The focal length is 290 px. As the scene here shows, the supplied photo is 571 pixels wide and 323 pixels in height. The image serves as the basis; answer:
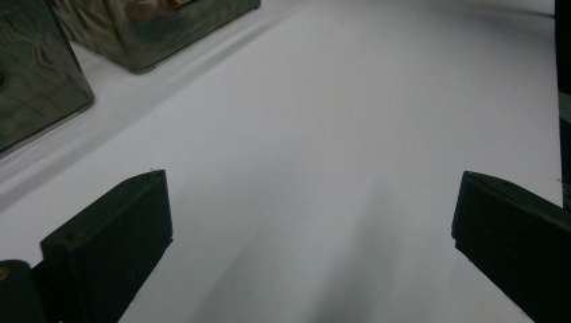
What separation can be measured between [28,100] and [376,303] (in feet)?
0.639

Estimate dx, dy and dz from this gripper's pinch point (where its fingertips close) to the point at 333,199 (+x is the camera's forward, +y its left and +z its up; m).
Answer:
(0.040, -0.015, -0.012)

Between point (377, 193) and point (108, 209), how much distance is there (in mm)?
130

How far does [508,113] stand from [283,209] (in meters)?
0.189

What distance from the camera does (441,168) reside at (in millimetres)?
175

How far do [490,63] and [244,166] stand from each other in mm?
243

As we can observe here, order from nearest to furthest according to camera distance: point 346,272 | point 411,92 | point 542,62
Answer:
point 346,272, point 411,92, point 542,62

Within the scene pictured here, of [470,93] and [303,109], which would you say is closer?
[303,109]

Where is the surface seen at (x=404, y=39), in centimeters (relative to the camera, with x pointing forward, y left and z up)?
(27.3, -11.2, 11.5)

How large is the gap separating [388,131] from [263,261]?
11.7cm

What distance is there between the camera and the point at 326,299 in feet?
0.400

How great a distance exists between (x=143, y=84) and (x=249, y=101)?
7.4 cm

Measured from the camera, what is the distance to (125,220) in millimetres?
68

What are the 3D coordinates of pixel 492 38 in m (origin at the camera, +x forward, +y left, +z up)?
(0.289, -0.206, 0.123)

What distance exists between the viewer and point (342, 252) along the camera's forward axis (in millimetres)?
136

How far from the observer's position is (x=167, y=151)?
0.537ft

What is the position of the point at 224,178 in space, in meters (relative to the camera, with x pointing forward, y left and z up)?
(0.156, 0.033, -0.009)

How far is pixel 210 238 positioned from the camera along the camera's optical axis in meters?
0.134

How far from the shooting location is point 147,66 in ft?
0.663

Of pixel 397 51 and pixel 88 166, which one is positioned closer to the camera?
pixel 88 166

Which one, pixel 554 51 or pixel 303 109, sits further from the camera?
pixel 554 51

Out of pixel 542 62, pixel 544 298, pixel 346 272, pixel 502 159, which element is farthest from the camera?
pixel 542 62

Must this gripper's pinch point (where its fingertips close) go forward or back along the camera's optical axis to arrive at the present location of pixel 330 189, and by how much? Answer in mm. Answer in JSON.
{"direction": "forward", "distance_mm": 44}

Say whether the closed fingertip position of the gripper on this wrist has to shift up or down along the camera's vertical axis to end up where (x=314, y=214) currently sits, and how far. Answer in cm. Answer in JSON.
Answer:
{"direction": "down", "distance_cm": 1.9}

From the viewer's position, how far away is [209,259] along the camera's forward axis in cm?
12.8

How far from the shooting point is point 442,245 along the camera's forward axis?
0.142 metres

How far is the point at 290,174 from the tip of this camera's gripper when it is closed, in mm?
48
